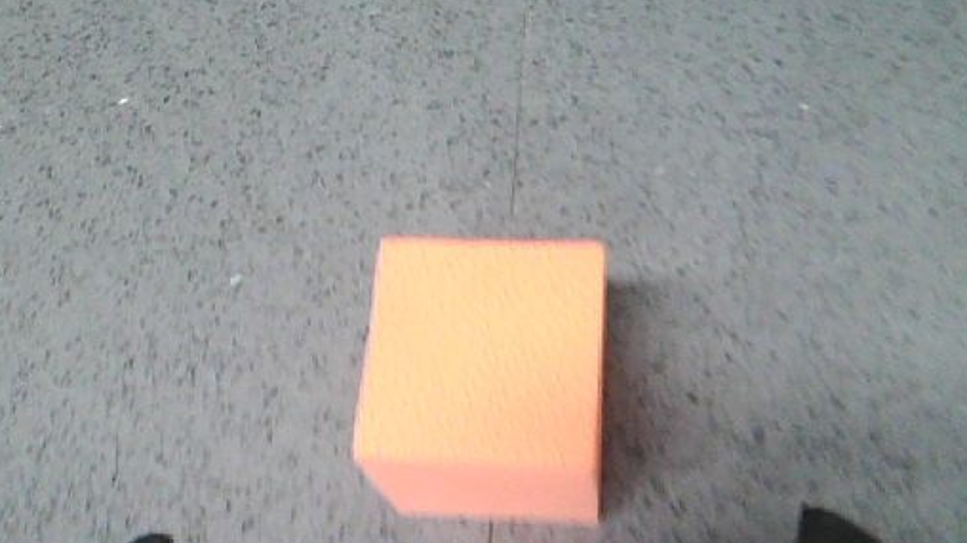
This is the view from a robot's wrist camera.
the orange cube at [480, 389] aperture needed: 6.0 centimetres
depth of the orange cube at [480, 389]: 23.2 centimetres
